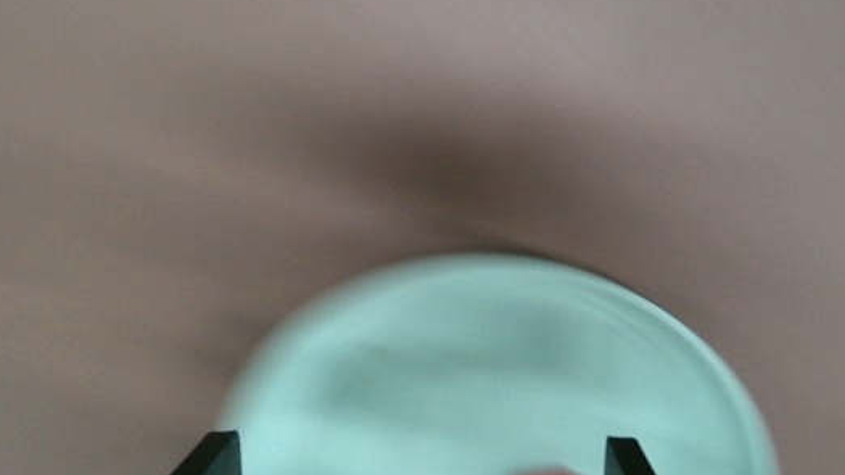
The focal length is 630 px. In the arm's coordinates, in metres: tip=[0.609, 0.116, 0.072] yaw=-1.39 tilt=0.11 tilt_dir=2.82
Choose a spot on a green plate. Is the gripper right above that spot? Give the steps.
Green plate: pixel (433, 366)
Going straight down, the gripper lands at: (448, 344)
Gap right in the image ≈ -0.006 m
Gap up in the image ≈ -0.009 m
Image right, in the arm's axes = (cos(yaw), sin(yaw)) = (cos(-1.39), sin(-1.39)) = (0.180, -0.984)
Image up, in the arm's axes = (-sin(yaw), cos(yaw)) = (0.984, 0.180)
Move = gap right * image right + gap up * image up = -0.006 * (0.180, -0.984) + (-0.009) * (0.984, 0.180) = (-0.010, 0.004) m
Target = tip + move = (0.609, 0.116) + (-0.010, 0.004) = (0.599, 0.120) m
Distance to move = sqrt((-0.010)^2 + 0.004^2) = 0.011 m
Lined up (within 0.02 m)? 0.011 < 0.02, so yes
